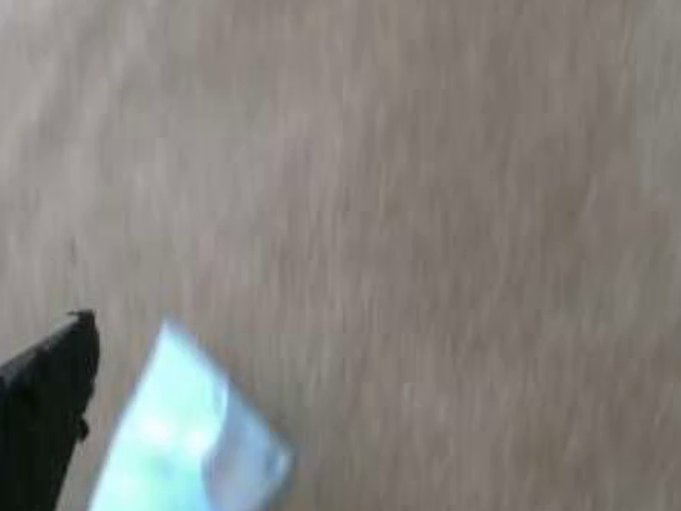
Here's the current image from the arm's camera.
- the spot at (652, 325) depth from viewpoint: 0.282 m
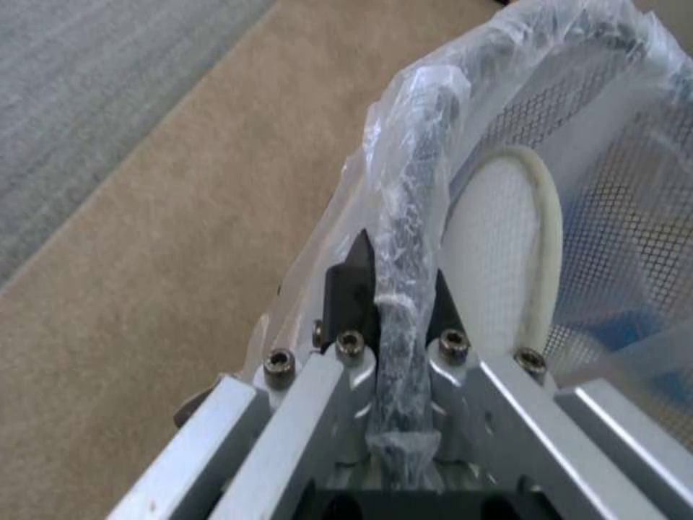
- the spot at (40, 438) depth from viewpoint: 0.348 m
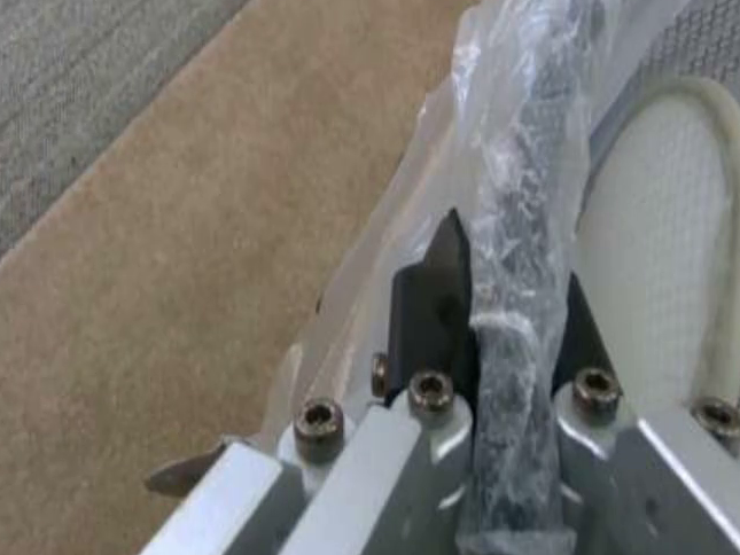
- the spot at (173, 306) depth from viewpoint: 0.506 m
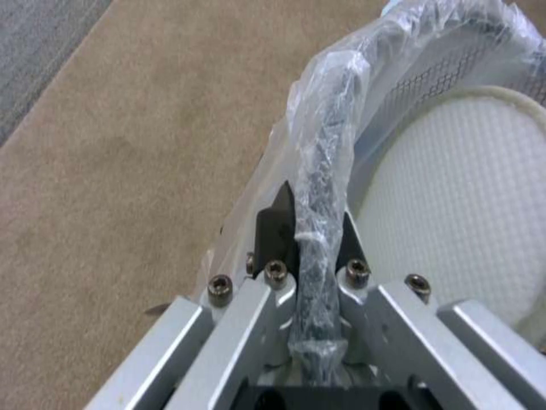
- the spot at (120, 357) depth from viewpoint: 0.349 m
